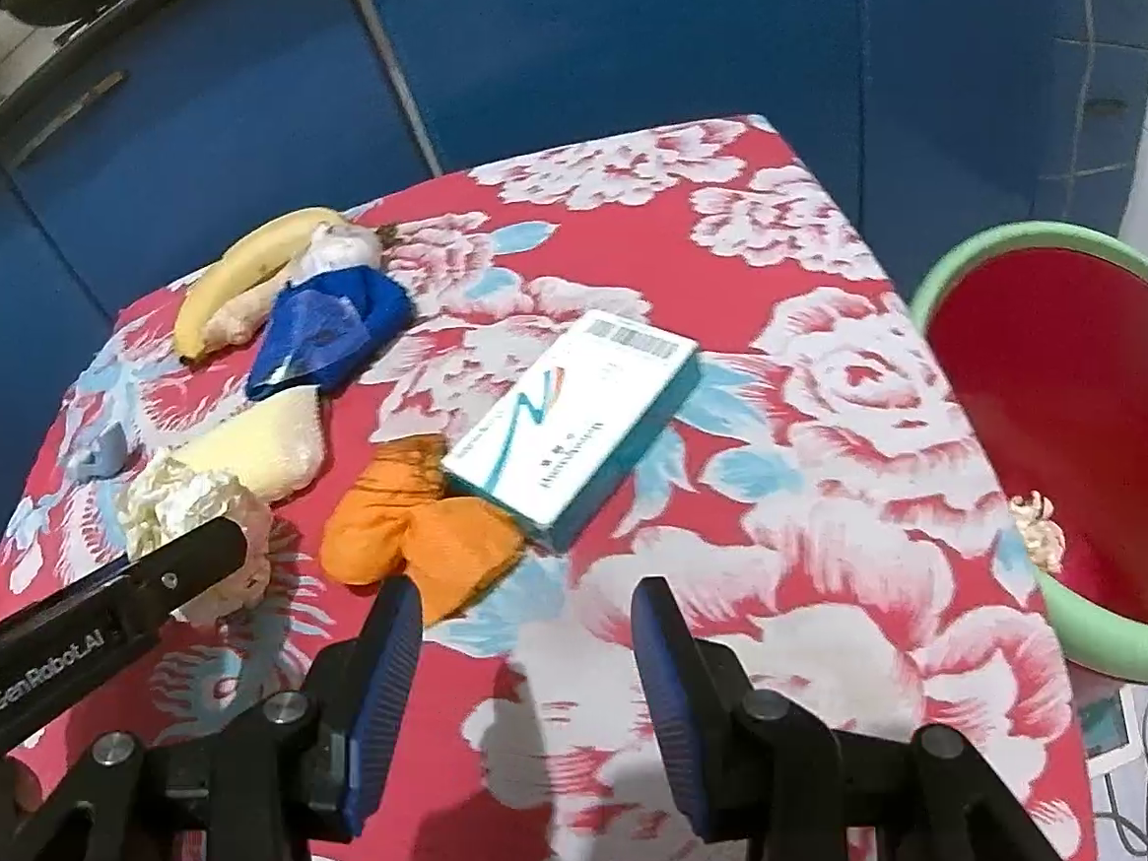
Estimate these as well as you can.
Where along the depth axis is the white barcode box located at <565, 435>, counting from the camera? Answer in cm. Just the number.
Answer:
19.9
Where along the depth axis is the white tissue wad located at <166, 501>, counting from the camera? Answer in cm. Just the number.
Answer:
18.5
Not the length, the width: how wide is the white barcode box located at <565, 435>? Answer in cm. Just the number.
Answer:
5.2
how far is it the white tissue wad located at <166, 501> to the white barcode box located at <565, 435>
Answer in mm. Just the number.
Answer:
142
